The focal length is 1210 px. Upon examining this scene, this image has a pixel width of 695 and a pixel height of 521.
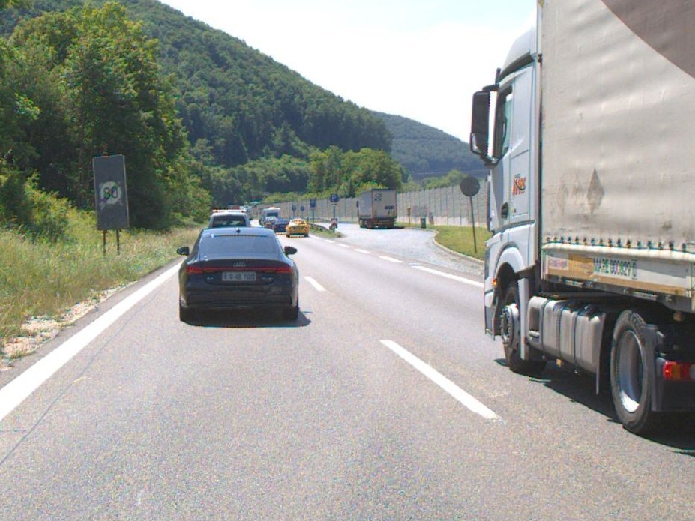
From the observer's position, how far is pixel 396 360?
13793 mm

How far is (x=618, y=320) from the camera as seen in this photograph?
983 centimetres

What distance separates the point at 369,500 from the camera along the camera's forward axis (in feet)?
22.0

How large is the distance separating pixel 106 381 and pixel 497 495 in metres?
5.49

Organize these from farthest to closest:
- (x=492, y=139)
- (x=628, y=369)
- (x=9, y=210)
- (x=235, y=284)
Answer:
(x=9, y=210) > (x=235, y=284) > (x=492, y=139) > (x=628, y=369)

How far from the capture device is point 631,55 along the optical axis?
925 cm

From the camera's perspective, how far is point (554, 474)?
7.68 metres

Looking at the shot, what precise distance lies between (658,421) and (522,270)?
4.29 metres

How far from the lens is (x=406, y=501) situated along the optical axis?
22.4 feet

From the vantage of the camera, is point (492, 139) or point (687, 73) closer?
point (687, 73)

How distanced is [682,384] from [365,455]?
237 cm

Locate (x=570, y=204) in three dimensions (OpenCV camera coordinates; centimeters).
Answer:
(191, -47, 1071)

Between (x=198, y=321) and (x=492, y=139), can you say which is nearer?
(x=492, y=139)

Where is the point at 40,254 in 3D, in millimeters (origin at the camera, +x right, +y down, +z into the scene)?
(-9221, -151, 35739)

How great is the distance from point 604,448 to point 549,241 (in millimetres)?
3123

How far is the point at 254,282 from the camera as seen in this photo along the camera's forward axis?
1789 centimetres

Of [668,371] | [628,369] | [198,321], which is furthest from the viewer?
[198,321]

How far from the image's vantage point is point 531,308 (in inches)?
491

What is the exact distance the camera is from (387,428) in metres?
9.20

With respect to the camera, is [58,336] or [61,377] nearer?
[61,377]

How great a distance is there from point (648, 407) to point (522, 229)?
3730 millimetres

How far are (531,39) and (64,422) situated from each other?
6033 millimetres

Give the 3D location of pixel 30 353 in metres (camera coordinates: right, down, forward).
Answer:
(-3.81, 1.07, 14.31)
